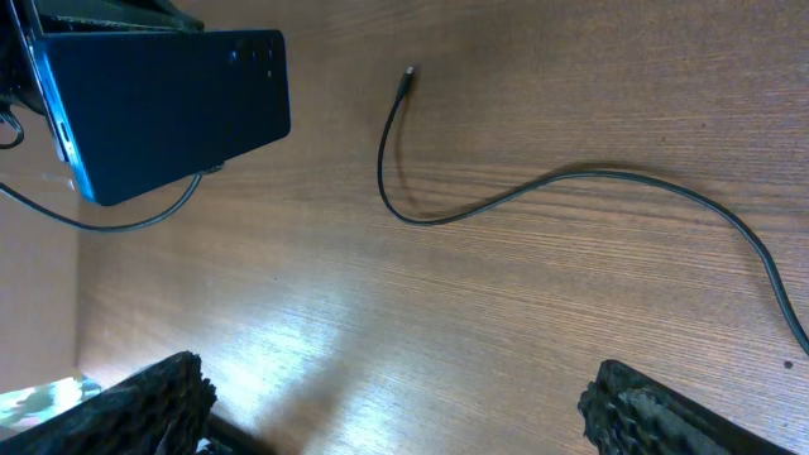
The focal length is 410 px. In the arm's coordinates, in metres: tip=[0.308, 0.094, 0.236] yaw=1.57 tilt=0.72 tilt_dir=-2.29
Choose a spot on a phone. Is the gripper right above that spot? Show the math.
Phone: at (167, 100)
Spot straight below the gripper: (586, 280)
Error right in the image ~ -0.164 m
Error up in the image ~ 0.102 m
Image right, in the arm's axes = (cos(yaw), sin(yaw)) = (cos(1.57), sin(1.57)) = (0.001, 1.000)
Image up, in the arm's axes = (-sin(yaw), cos(yaw)) = (-1.000, 0.001)
Move = error right * image right + error up * image up = -0.164 * (0.001, 1.000) + 0.102 * (-1.000, 0.001) = (-0.102, -0.164) m
Goal = tip + move = (0.308, 0.094) + (-0.102, -0.164) = (0.206, -0.070) m
Length of the move = sqrt((-0.102)**2 + (-0.164)**2) = 0.193 m
Lined up (within 0.02 m)? 0.193 >= 0.02, so no
